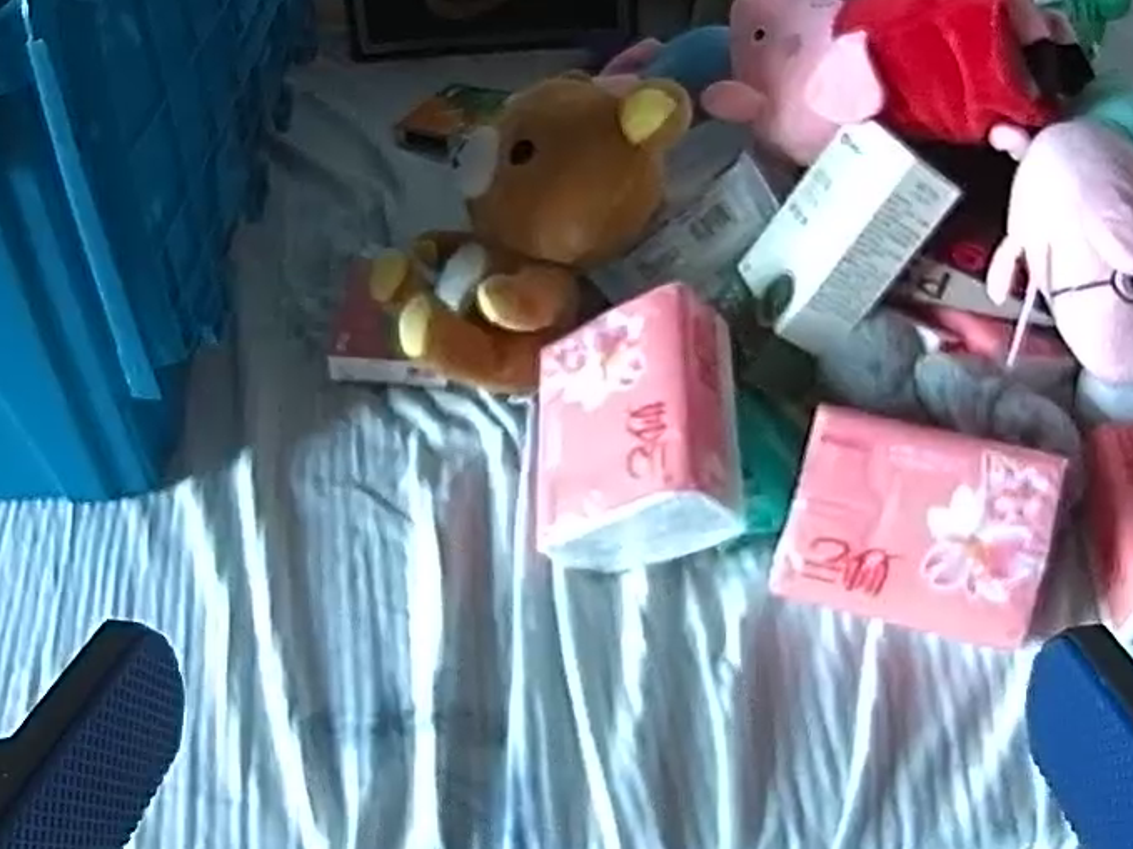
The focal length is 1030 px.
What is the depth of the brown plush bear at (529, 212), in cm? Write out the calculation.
Real size ≈ 9.0 cm
Edges: (458, 162), (599, 261)
Size in pixels = √((599 - 458)² + (261 - 162)²) = 172 px
Distance from the camera = focal length · real size / size in pixels = 1030 · 9.0 / 172 = 53.9 cm
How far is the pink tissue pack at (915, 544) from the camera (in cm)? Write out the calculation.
Real size ≈ 8.5 cm
Edges: (898, 624), (940, 430)
Size in pixels = √((940 - 898)² + (624 - 430)²) = 198 px
Distance from the camera = focal length · real size / size in pixels = 1030 · 8.5 / 198 = 44.2 cm
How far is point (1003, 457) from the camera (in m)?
0.418
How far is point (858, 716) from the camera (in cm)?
41.3
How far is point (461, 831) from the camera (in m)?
0.380
